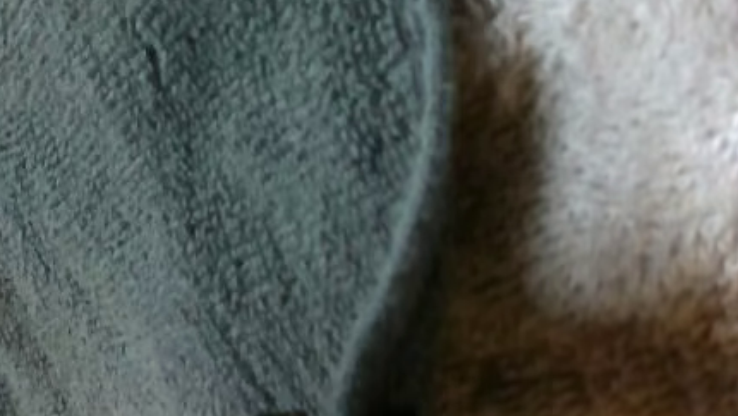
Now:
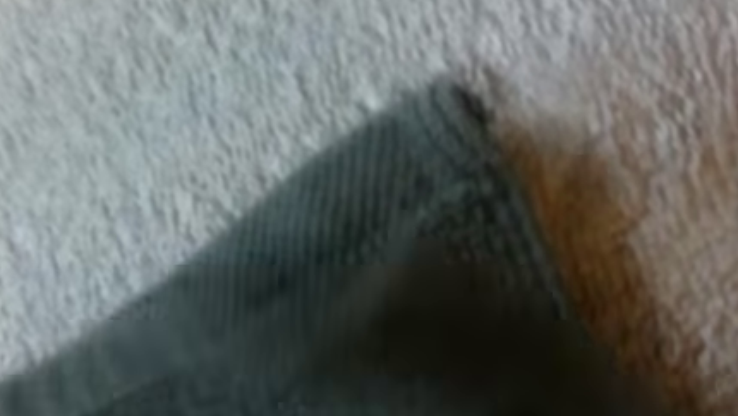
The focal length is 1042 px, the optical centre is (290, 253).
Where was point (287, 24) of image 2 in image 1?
out of view
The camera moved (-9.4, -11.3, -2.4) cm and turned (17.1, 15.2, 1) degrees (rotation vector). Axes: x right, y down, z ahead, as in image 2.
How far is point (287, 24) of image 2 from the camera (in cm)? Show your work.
Match in image 1: out of view, so can't triangulate
Depth ≈ 19.6 cm
